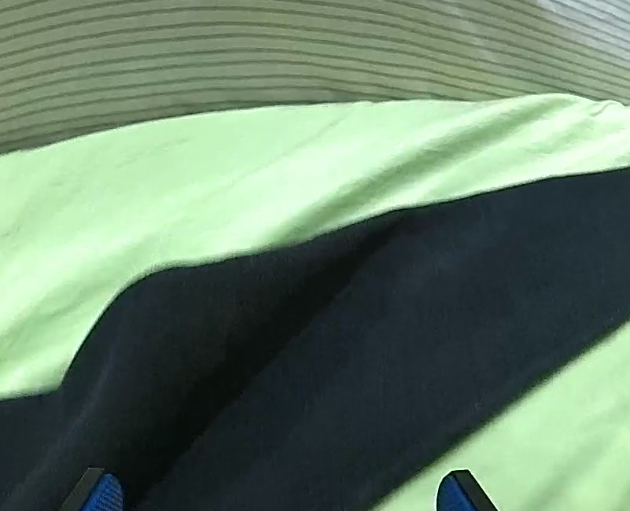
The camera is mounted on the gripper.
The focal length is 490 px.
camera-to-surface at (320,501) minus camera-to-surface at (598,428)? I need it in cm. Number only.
-3.1
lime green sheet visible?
yes
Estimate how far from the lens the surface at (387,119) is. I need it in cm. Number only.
36.3
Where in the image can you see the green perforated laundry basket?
no green perforated laundry basket in view
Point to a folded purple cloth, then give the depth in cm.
not in view
